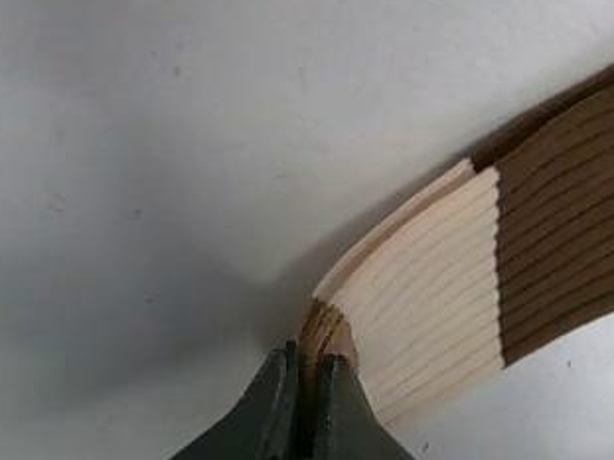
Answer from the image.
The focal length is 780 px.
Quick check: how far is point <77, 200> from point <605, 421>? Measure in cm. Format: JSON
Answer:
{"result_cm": 21.3}
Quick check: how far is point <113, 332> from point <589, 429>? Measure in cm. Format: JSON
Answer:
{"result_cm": 18.8}
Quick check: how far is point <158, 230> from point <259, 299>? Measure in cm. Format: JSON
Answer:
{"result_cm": 3.1}
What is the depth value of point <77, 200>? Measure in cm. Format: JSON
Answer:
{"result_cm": 14.1}
